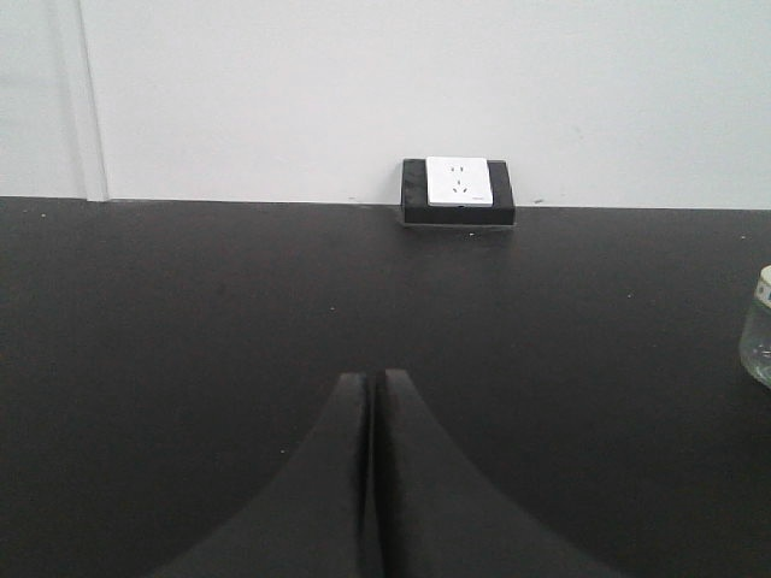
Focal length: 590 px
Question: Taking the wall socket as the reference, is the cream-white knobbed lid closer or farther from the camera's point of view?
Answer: Closer.

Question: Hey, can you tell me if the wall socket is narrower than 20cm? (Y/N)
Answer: Y.

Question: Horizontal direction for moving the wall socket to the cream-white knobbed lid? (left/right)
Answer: Right.

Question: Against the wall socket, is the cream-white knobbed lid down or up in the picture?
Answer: Down.

